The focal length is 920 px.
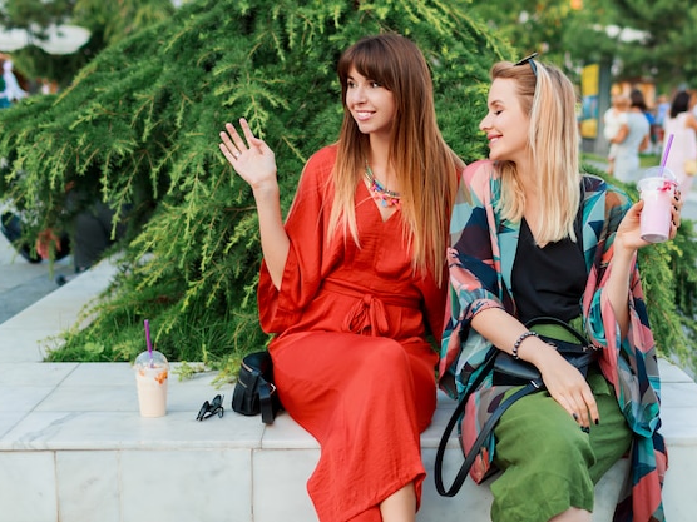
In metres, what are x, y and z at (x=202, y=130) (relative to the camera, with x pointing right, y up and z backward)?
(-0.65, 0.58, -4.13)

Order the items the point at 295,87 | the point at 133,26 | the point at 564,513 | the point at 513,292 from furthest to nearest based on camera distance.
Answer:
the point at 133,26 → the point at 295,87 → the point at 513,292 → the point at 564,513

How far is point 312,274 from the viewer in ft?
10.2

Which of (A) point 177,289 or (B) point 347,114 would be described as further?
(A) point 177,289

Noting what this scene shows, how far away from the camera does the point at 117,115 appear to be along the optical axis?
4.49 m

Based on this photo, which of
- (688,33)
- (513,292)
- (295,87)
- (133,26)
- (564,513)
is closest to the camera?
(564,513)

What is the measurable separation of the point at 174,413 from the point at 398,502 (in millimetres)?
977

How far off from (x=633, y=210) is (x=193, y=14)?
9.73 feet

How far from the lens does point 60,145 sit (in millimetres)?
4367

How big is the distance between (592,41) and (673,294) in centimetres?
1931

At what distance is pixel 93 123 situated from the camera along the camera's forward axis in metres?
4.44

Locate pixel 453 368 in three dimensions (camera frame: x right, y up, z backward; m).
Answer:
(0.34, -0.35, -2.97)

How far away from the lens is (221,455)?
2929 mm

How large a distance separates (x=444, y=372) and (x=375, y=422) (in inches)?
17.4

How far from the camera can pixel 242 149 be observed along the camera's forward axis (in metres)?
3.07

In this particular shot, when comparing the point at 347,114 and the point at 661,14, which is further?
the point at 661,14

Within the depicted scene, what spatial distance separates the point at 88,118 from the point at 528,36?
17.2 meters

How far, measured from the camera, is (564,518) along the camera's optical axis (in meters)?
2.45

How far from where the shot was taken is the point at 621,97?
11.6m

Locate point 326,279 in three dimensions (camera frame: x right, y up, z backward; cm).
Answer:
(-8, -6, -317)

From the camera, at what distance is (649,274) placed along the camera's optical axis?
12.9 feet

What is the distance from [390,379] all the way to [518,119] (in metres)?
0.90
